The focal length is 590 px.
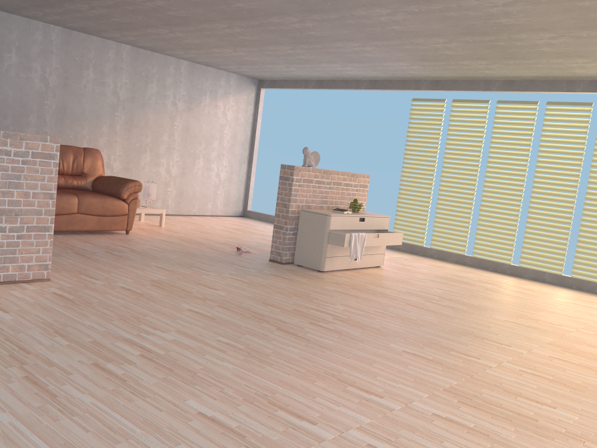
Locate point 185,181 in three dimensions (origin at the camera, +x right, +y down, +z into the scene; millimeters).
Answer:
(-1865, -701, 9736)

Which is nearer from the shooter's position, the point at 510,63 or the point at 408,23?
the point at 408,23

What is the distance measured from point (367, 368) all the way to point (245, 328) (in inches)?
35.1

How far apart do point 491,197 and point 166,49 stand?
4.98 meters

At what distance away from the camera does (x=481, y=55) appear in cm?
642

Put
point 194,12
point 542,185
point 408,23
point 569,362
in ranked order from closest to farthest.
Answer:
point 569,362
point 408,23
point 194,12
point 542,185

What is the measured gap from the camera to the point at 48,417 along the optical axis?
2.26 m

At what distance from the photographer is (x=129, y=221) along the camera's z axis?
7.02 meters

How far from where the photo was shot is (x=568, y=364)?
386 centimetres

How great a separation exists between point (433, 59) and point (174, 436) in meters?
5.78

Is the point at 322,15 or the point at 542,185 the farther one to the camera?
the point at 542,185

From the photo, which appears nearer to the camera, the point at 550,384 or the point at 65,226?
the point at 550,384

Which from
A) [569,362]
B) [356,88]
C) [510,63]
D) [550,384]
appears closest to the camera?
[550,384]

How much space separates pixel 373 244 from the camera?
6.35m

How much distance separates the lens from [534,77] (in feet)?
23.7

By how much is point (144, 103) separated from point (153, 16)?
8.52 ft

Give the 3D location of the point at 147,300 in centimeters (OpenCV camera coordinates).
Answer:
(-107, 54, 417)

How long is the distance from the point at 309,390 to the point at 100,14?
18.0 ft

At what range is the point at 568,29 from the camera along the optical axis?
5018 mm

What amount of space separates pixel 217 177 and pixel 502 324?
6.47 metres

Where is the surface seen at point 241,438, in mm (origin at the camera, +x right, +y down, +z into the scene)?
(-223, 833, 2284)

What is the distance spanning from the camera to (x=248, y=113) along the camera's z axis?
10554mm

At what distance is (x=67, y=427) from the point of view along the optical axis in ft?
7.21
